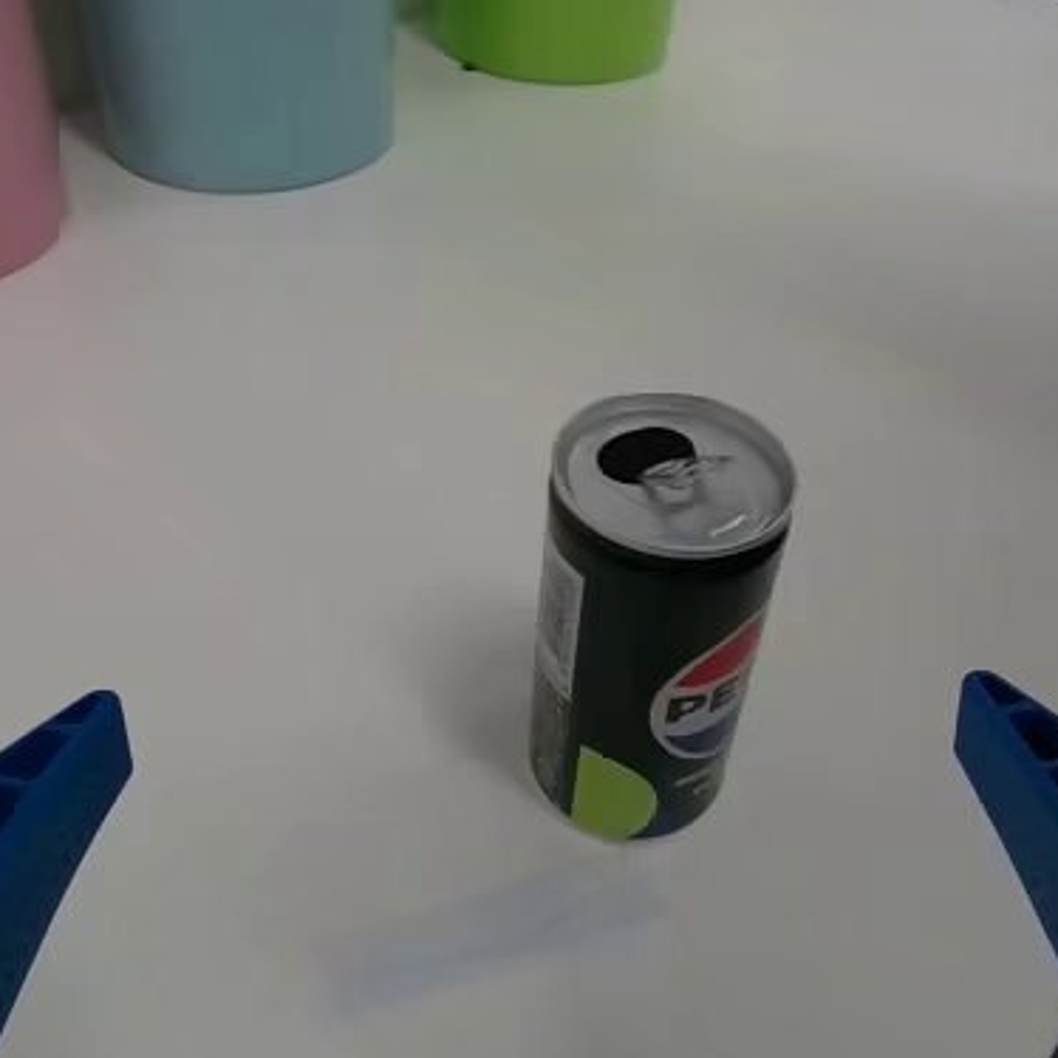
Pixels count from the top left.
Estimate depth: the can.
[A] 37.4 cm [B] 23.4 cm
B
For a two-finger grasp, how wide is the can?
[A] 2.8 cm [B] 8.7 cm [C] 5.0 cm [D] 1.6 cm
C
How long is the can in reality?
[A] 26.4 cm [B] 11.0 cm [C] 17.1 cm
B
